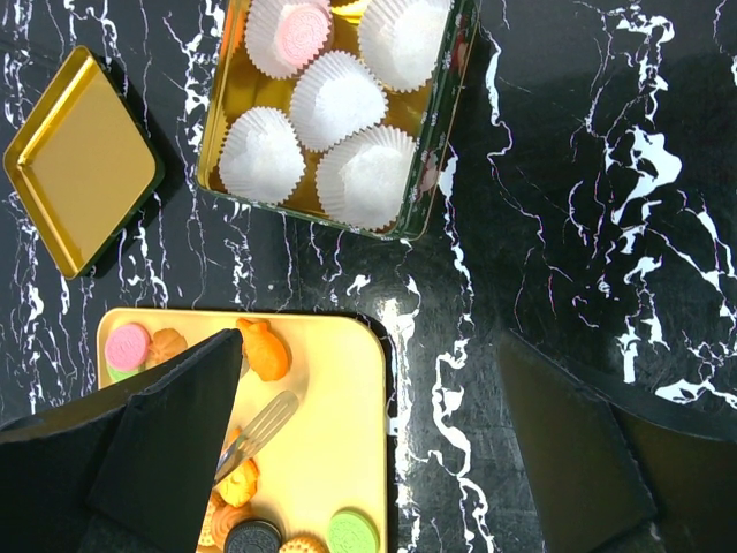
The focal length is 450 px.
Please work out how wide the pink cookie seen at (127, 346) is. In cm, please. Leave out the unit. 4.6
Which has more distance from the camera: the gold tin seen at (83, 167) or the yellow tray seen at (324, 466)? gold tin
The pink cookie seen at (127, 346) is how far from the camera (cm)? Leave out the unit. 42.6
